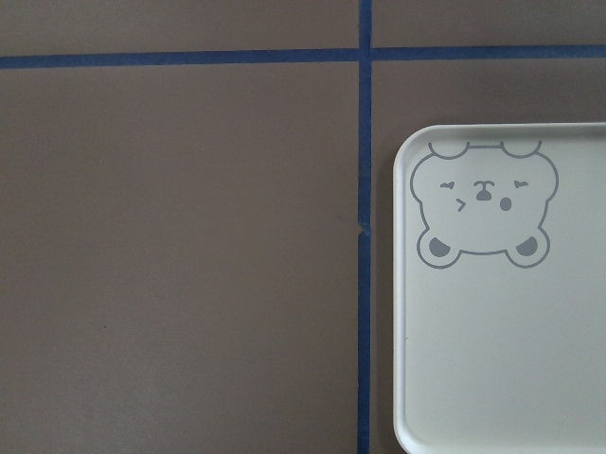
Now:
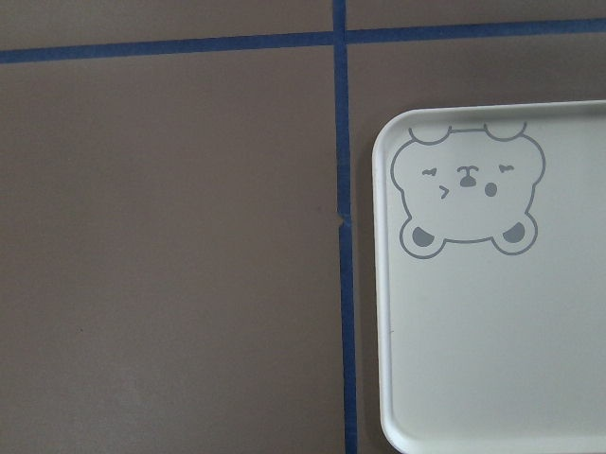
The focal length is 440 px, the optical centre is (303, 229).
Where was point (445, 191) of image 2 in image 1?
[462, 204]
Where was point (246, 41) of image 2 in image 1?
[276, 54]
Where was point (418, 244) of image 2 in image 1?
[434, 254]
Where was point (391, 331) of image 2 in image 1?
[406, 337]
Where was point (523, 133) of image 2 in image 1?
[537, 151]
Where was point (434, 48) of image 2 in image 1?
[455, 68]
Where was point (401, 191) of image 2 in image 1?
[420, 203]
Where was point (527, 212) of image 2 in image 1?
[540, 227]
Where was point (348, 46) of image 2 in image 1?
[373, 63]
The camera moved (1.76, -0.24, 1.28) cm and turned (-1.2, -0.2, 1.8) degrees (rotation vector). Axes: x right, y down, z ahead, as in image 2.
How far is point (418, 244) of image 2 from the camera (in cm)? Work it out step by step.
In image 1: (434, 254)
Lens distortion: small
With the camera's turn undone = (434, 254) rotated by (1.2, 0.2, -1.8) degrees = (436, 241)
Shift in x = 436 - 418 = 18 px
Pixels from centre = 436 - 303 = 133 px
Depth = (focal length · move right - pixels from centre · move ahead) / shift = (440 · 1.76 - 133 · 1.28) / 18 = (774.4 - 170.24) / 18 = 604.16 / 18 = 33.6 cm
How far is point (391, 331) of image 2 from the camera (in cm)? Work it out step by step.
In image 1: (406, 337)
Lens distortion: small
With the camera's turn undone = (406, 337) rotated by (1.2, 0.2, -1.8) degrees = (410, 324)
Shift in x = 410 - 391 = 19 px
Pixels from centre = 410 - 303 = 107 px
Depth = (focal length · move right - pixels from centre · move ahead) / shift = (440 · 1.76 - 107 · 1.28) / 19 = (774.4 - 136.96) / 19 = 637.44 / 19 = 33.5 cm
